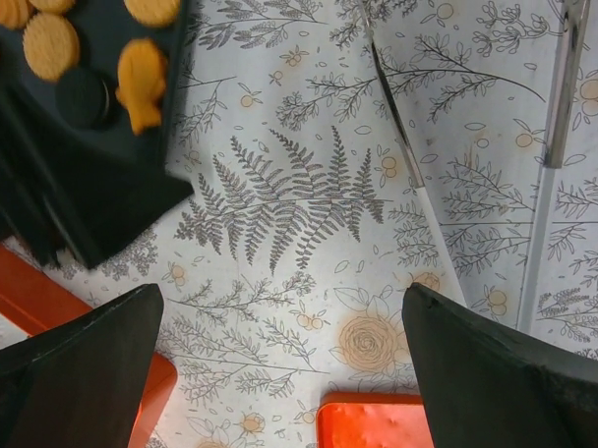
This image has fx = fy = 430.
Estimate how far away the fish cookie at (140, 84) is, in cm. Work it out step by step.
True size: about 6.6 cm
Endpoints: (138, 134), (143, 39)
Size in pixels = sqrt((143 - 138)^2 + (134 - 39)^2) = 95 px
Distance from the camera = focal length * true size / size in pixels = 430 * 6.6 / 95 = 29.9 cm
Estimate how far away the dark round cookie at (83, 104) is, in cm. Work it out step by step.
True size: about 4.4 cm
Endpoints: (83, 68), (83, 128)
Size in pixels = 128 - 68 = 60 px
Distance from the camera = focal length * true size / size in pixels = 430 * 4.4 / 60 = 31.5 cm
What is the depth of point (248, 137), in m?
0.300
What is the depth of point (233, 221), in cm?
31.3
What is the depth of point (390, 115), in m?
0.269
